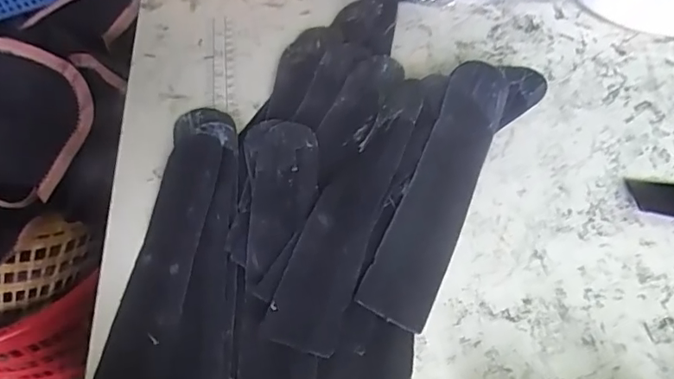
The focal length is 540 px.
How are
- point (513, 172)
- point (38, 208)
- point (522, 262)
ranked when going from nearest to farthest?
point (522, 262) → point (513, 172) → point (38, 208)

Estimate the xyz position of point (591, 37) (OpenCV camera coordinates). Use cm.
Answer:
(18.6, -11.1, 39.3)

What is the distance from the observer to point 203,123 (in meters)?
0.341

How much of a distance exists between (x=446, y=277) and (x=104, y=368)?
0.168m

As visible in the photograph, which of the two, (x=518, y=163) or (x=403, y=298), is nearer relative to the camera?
(x=403, y=298)

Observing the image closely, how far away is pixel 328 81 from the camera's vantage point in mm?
360

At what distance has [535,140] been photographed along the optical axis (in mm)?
332

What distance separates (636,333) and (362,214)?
0.463 feet

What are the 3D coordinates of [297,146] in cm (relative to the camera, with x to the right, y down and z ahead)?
(-2.3, -2.5, 31.8)

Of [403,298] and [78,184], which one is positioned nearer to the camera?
[403,298]

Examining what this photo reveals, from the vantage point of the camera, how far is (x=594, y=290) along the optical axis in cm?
26.6

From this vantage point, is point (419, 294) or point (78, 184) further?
point (78, 184)

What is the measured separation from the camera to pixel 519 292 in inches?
10.50

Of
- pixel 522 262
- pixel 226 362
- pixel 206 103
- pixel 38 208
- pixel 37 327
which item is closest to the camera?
pixel 226 362

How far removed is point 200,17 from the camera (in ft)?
1.431

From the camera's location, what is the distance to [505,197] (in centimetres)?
30.4

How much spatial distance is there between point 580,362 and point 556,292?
35mm

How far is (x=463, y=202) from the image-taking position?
0.989ft

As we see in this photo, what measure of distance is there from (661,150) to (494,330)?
0.164m

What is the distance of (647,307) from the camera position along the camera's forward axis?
0.852ft

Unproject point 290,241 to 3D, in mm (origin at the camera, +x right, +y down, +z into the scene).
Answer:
(-24, 27, 277)

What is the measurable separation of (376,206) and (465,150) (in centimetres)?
7.3

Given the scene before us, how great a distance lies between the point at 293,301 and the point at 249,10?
0.276 metres
